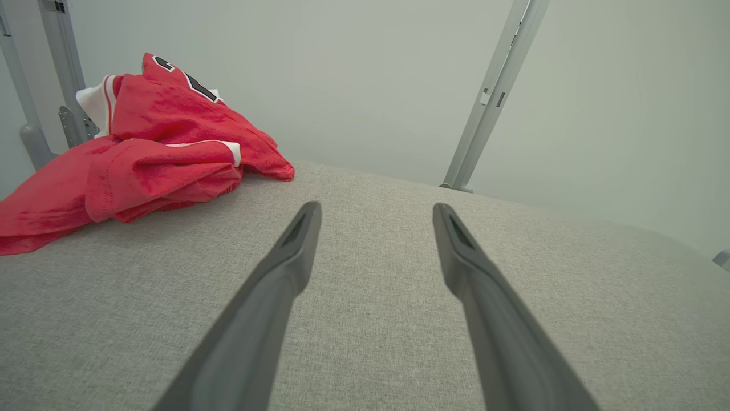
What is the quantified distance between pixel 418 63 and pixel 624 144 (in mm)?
586

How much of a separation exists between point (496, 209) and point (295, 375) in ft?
1.23

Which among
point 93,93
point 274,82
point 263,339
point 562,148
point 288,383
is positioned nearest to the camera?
point 263,339

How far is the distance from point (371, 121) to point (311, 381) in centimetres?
60.1

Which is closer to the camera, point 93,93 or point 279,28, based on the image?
point 93,93

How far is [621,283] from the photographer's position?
33.1cm

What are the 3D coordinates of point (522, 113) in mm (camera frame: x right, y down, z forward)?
(392, -207, 679)

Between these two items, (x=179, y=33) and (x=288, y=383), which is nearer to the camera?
(x=288, y=383)

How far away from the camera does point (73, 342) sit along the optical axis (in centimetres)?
17.0

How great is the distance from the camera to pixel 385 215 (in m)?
0.35

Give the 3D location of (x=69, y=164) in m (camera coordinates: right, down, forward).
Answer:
(-0.269, -0.031, 0.244)

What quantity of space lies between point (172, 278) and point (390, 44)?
594 mm

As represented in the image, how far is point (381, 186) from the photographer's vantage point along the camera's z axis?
0.42m

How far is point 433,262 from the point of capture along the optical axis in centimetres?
29.1

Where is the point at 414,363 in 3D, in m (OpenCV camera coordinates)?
(0.038, 0.121, 0.203)

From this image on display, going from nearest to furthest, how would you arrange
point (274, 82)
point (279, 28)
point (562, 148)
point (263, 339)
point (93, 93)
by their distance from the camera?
point (263, 339), point (93, 93), point (279, 28), point (274, 82), point (562, 148)

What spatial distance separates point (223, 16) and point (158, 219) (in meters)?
0.52

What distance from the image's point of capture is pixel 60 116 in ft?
2.08

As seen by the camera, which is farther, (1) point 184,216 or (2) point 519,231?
(2) point 519,231

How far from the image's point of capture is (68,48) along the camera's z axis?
0.60 metres

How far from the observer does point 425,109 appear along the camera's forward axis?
2.214 ft

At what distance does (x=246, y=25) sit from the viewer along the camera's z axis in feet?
1.94

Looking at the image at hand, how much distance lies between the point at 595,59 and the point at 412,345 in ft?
2.49
